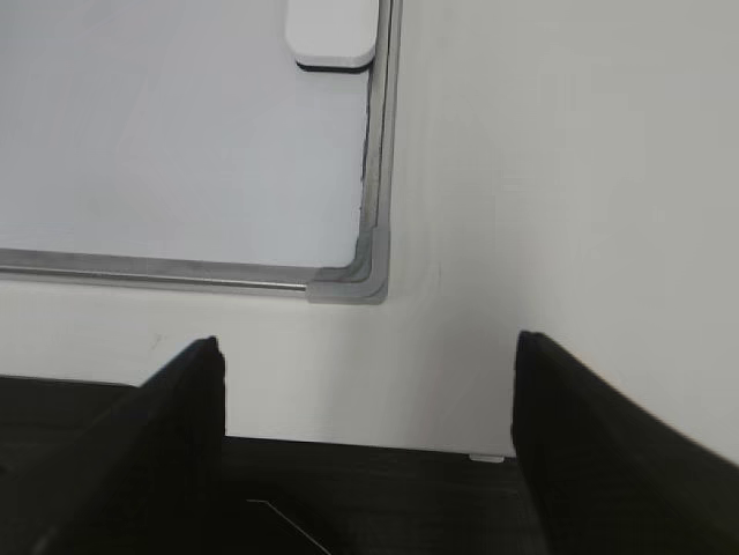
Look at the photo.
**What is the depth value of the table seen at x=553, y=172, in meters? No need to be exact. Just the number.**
0.37

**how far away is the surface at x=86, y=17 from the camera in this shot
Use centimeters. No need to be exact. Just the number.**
41

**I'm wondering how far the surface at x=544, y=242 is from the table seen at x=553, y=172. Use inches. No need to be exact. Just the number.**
2

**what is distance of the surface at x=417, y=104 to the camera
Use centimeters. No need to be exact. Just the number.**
39

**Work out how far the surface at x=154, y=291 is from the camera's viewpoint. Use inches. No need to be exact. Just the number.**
14

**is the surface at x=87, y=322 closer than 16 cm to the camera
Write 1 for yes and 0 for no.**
0

